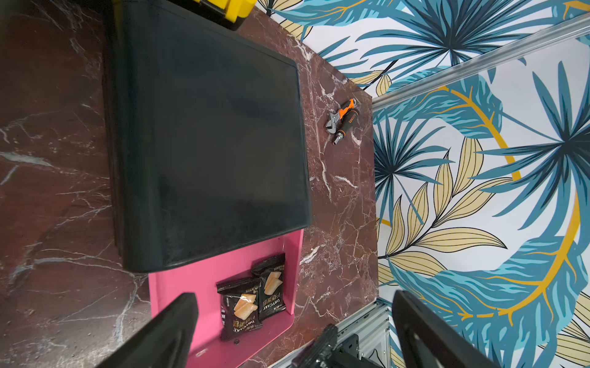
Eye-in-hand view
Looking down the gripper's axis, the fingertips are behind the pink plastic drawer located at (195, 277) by 9 cm.
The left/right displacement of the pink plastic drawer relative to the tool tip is 10 cm left.
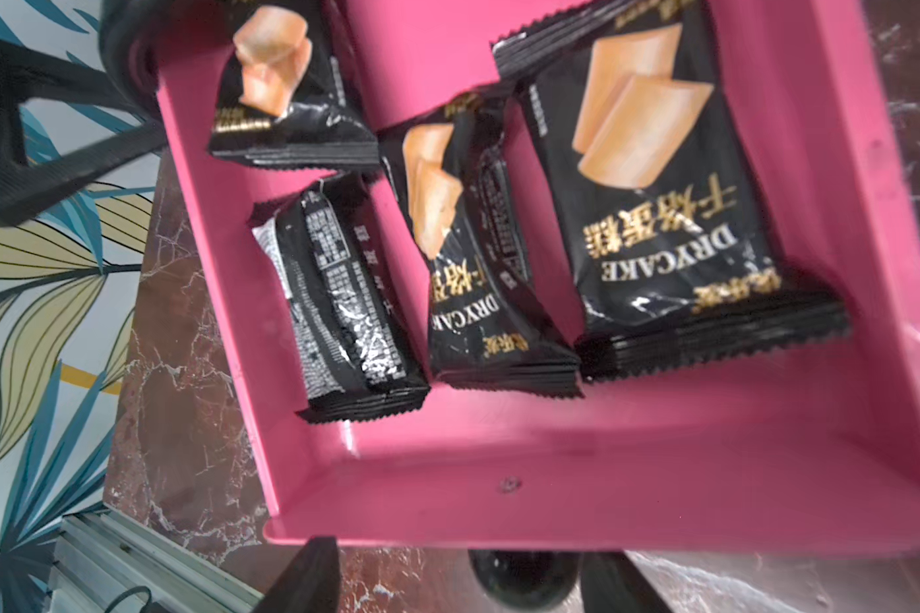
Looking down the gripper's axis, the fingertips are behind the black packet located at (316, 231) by 8 cm.
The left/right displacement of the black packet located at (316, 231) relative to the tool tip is 5 cm left.
